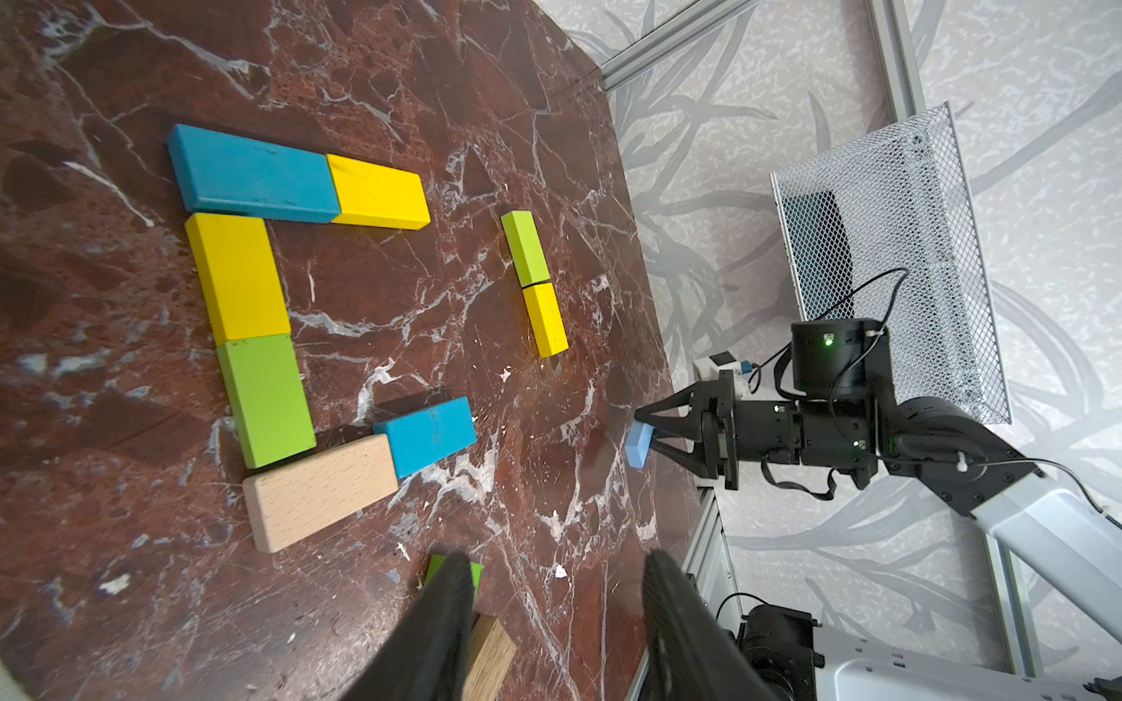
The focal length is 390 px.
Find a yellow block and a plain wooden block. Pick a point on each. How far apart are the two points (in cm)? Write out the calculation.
Yellow block: at (380, 193), depth ≈ 22.9 cm
Plain wooden block: at (305, 495), depth ≈ 17.0 cm
Difference across the image ≈ 14.4 cm
Depth difference = 22.9 - 17.0 = 5.9 cm
Total distance = sqrt(difference across the image^2 + depth difference^2) = sqrt(14.4^2 + 5.9^2) = 15.6 cm
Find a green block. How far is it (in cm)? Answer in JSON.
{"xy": [259, 361], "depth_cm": 16.7}
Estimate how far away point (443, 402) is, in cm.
24.3
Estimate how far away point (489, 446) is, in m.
0.287
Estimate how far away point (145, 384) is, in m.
0.146
